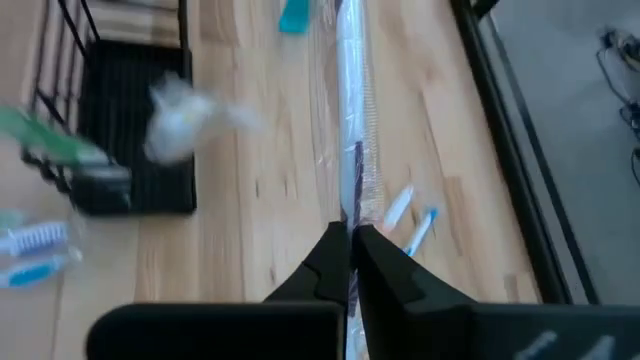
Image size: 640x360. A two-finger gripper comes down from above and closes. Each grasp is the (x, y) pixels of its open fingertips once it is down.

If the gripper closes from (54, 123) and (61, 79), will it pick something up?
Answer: No

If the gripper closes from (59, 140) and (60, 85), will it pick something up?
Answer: No

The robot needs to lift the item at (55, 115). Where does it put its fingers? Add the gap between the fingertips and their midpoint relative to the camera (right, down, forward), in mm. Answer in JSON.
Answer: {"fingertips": [[17, 110], [92, 108]], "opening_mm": 47, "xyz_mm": [-205, -56, 251]}

